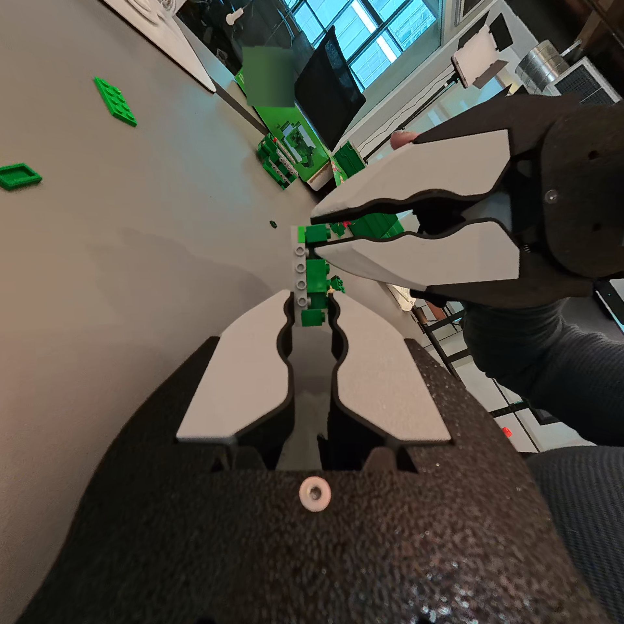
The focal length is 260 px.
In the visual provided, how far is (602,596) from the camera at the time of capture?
13.1 cm

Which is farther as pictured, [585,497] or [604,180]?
[585,497]

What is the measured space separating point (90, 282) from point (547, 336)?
39.2cm

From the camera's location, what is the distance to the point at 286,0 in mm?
4141

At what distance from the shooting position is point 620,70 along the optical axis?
268.1cm

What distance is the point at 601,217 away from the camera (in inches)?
4.40

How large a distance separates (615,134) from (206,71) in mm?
538

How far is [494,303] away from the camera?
0.119 metres

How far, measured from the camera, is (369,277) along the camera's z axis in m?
0.127

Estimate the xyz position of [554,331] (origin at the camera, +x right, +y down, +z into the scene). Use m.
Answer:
(0.261, 0.022, 0.282)

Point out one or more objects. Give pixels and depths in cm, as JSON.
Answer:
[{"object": "small green-and-grey lego assembly", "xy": [309, 280], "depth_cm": 12.6}, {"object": "grey worktop", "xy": [101, 270], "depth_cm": 12.2}]

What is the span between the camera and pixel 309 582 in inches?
1.56

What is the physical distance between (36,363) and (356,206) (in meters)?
0.134

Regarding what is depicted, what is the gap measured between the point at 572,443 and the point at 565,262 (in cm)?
459.8

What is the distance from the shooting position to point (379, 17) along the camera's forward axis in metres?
3.922

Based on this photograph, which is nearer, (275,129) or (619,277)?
(619,277)

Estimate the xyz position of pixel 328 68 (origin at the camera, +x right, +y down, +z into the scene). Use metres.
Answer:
(0.077, -1.171, 1.257)

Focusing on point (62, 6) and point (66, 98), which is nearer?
point (66, 98)
